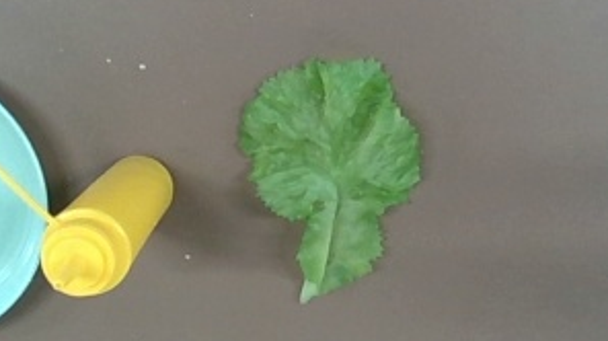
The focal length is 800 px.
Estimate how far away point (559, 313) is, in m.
0.564
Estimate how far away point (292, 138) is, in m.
0.535
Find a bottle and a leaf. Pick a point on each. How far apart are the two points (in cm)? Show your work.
Bottle: at (93, 241), depth ~ 40.0 cm
Leaf: at (325, 136), depth ~ 53.4 cm
Offset in the image plane ~ 12.9 cm
Depth offset = 53.4 - 40.0 = 13.4 cm
Total distance = sqrt(offset in the image plane**2 + depth offset**2) = sqrt(12.9**2 + 13.4**2) = 18.6 cm
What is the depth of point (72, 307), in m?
0.565
